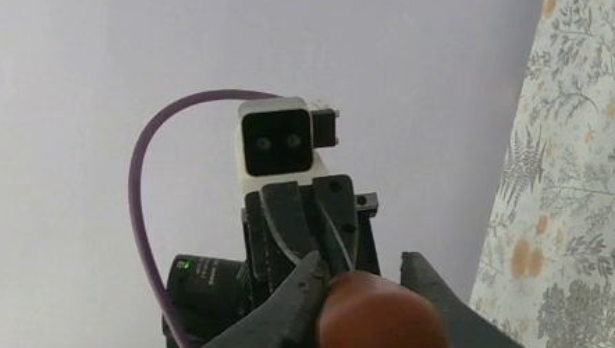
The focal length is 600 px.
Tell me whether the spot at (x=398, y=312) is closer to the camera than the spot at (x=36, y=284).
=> yes
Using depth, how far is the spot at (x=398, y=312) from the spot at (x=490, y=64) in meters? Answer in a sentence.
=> The segment joining the spot at (x=398, y=312) and the spot at (x=490, y=64) has a length of 0.79 metres.
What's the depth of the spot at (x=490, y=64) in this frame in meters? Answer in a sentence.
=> The picture puts the spot at (x=490, y=64) at a depth of 0.82 metres.
